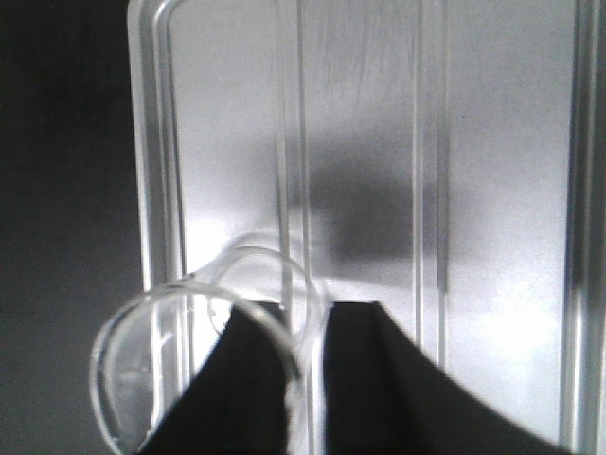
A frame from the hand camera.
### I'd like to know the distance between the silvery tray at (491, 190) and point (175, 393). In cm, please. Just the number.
13.5

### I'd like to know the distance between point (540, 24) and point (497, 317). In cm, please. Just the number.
9.0

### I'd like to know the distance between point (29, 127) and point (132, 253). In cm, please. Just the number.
6.0

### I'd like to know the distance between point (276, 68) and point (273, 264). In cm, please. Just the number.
6.5

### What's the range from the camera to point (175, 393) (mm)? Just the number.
179

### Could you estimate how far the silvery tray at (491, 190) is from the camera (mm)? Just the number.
147

